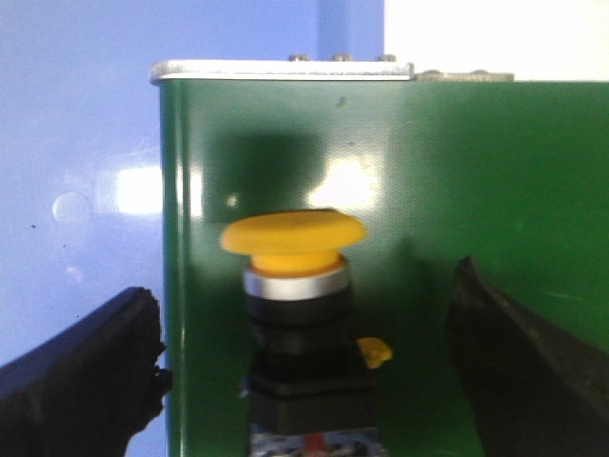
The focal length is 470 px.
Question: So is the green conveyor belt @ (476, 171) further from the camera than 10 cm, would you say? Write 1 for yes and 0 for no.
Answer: 1

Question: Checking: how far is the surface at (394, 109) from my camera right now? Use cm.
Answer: Around 14.8 cm.

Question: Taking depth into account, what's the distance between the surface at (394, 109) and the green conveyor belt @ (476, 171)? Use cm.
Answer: Looks like 3.3 cm.

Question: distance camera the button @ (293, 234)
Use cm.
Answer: Roughly 12.4 cm.

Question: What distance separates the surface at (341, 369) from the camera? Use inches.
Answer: Approximately 4.7 in.

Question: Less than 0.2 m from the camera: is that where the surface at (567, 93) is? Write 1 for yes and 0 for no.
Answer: 1

